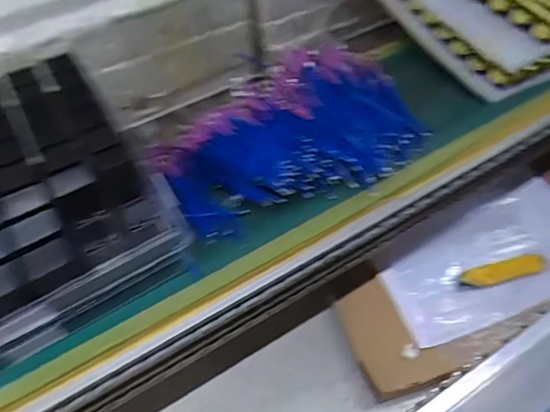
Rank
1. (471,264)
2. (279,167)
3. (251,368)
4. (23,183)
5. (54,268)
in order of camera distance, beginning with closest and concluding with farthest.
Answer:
(54,268)
(23,183)
(279,167)
(251,368)
(471,264)

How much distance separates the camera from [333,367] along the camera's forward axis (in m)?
0.398

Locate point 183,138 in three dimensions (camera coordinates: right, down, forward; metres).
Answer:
(-0.085, -0.063, 0.408)

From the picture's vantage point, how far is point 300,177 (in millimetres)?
350

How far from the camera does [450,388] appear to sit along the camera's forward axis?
0.279 m

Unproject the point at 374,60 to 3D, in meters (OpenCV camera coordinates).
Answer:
(0.115, -0.168, 0.506)

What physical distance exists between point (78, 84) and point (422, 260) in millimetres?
359

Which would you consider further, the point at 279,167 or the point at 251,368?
the point at 251,368

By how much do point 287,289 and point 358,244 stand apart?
0.230ft

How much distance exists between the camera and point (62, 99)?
1.194ft

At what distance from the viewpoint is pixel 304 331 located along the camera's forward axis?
415mm

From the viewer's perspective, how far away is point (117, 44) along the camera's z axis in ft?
1.570

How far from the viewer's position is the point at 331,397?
1.259ft

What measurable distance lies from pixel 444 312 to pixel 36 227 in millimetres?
354

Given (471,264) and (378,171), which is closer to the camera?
(378,171)

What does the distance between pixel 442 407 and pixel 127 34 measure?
447 millimetres

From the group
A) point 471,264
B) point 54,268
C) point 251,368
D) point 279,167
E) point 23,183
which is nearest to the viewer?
point 54,268

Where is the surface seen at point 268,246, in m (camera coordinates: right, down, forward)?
(-0.005, 0.031, 0.337)

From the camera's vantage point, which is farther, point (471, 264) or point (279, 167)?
point (471, 264)

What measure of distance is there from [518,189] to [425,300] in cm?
18.3

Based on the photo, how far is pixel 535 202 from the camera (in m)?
0.492

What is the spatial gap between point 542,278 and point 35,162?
1.498ft

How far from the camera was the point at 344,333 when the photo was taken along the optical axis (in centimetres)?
41.1
